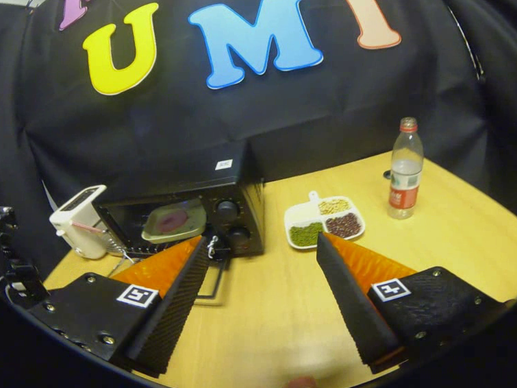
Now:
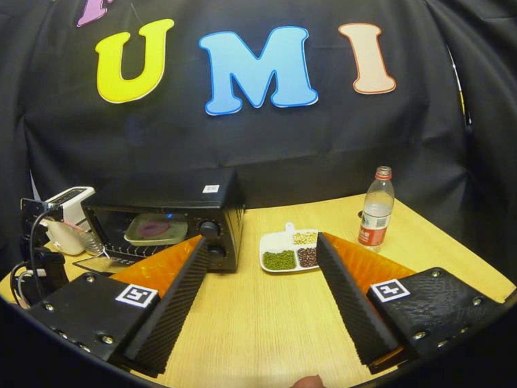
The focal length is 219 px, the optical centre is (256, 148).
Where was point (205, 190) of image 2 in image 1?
[217, 166]
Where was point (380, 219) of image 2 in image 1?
[411, 177]
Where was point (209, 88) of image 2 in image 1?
[208, 62]
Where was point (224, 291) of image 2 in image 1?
[254, 275]
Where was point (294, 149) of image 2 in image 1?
[307, 114]
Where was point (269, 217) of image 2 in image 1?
[291, 188]
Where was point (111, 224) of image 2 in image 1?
[130, 220]
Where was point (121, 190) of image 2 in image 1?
[132, 181]
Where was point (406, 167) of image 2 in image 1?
[426, 121]
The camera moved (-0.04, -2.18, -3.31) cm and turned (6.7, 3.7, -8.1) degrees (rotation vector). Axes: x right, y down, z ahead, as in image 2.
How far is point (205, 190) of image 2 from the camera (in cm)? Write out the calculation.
Same point in image 1: (217, 166)
Lens distortion: too large to triangulate
Depth ≈ 40.6 cm
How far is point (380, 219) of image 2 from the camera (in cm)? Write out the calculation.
Same point in image 1: (411, 177)
Lens distortion: too large to triangulate
Depth ≈ 32.4 cm
